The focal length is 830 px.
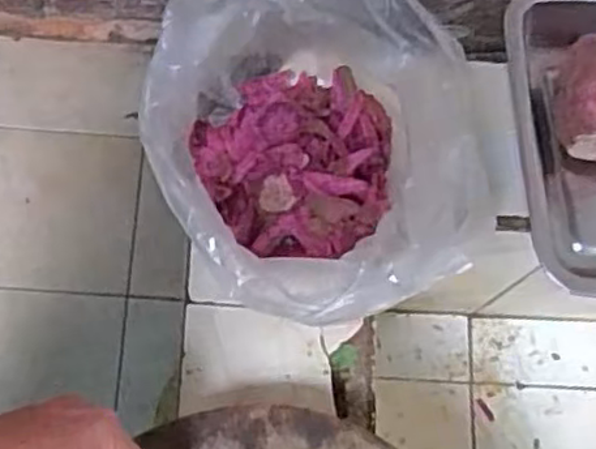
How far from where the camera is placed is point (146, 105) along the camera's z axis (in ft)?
1.728

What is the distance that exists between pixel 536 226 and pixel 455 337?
30.9cm

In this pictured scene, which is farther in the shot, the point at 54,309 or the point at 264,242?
the point at 54,309

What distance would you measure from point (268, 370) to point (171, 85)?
205 millimetres

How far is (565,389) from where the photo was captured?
888mm

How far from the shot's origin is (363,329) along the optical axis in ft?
1.944

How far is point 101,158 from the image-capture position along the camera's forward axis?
1.426 m

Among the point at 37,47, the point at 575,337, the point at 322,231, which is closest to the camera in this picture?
the point at 322,231

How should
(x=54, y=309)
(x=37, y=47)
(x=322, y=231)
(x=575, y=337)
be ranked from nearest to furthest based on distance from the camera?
(x=322, y=231) → (x=575, y=337) → (x=54, y=309) → (x=37, y=47)

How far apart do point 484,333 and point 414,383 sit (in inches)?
3.71

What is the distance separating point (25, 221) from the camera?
4.521 ft

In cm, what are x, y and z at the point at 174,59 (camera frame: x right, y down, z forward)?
(-7.9, -10.5, 52.1)

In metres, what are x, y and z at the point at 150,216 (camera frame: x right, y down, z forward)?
(-0.252, -0.014, 1.389)

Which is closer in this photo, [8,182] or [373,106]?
[373,106]

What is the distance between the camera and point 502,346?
0.890 m

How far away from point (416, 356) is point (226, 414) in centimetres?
40.8

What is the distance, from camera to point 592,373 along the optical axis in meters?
0.892

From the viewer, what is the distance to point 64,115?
1.447 meters

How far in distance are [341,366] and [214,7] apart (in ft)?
0.863

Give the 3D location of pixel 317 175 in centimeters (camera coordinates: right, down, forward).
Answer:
(1.3, -3.4, 57.5)

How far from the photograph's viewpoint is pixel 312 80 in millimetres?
636
